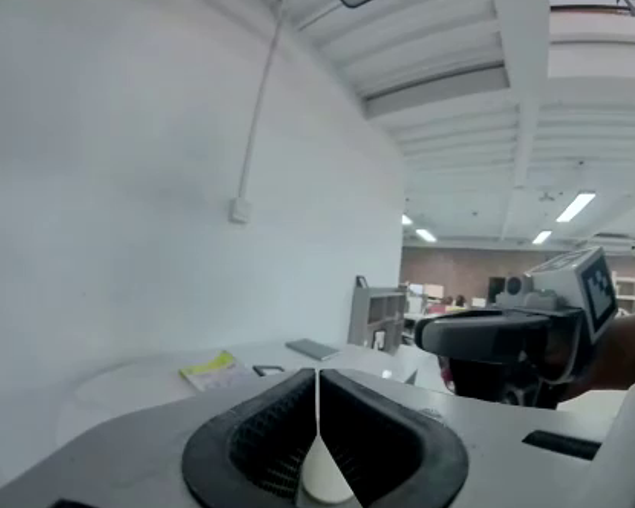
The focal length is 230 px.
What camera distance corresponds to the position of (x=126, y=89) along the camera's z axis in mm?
539

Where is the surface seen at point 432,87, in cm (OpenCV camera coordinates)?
(85.3, -122.7, 139.8)

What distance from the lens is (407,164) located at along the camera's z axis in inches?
111.51

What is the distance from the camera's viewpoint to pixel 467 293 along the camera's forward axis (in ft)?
17.19

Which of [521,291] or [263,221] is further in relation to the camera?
[263,221]

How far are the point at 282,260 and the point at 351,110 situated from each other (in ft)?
4.27

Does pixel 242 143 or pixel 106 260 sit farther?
pixel 242 143

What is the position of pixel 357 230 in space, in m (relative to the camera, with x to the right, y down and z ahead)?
(0.301, -0.180, 1.721)

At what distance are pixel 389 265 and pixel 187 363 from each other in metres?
1.98

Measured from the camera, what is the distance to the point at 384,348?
210.8 cm

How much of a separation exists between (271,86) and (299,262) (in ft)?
3.11

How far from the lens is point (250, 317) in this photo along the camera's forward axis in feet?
3.32

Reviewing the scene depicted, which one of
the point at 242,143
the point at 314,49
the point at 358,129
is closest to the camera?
the point at 242,143

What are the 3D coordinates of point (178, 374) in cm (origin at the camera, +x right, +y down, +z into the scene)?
(-44.0, 38.2, 60.9)

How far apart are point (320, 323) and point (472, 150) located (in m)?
2.50

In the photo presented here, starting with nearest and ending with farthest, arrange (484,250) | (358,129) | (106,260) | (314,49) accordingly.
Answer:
(106,260), (314,49), (358,129), (484,250)

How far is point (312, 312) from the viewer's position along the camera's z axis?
4.467 feet

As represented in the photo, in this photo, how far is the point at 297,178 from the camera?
47.48 inches

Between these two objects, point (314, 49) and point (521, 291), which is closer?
point (521, 291)

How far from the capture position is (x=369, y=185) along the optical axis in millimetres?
1848

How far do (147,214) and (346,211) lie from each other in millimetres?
1223

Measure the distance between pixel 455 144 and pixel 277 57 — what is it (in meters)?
2.08

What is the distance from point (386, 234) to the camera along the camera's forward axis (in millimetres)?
2171
